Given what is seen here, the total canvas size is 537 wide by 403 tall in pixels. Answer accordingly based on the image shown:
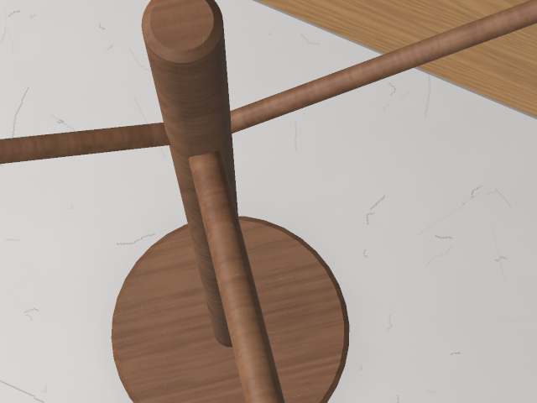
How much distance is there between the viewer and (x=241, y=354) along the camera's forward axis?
326mm

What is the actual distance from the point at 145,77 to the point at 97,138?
1.366ft

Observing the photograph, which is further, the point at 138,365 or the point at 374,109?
the point at 374,109

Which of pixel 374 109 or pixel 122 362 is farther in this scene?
pixel 374 109

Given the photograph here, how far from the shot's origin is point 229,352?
0.71m

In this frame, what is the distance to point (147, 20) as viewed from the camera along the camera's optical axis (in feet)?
0.95

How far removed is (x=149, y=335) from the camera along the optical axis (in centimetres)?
71.4

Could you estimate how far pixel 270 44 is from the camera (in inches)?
30.28

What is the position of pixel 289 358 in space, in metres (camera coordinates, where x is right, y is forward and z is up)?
(0.011, 0.712, -0.083)

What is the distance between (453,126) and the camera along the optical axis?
0.76m

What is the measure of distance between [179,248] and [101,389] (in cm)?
8.5

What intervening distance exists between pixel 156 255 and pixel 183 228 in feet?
0.07

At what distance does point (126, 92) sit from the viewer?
762 millimetres

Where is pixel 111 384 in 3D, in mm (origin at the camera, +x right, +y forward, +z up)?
(-84, 722, -98)

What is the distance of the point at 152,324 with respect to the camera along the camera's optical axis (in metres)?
0.72

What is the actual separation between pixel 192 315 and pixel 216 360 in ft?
0.09

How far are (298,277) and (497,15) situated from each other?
396mm

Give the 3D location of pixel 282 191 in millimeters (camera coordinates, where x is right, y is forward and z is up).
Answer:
(8, 748, 6)

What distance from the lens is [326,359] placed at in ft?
2.33

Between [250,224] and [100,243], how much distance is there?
8.4 cm
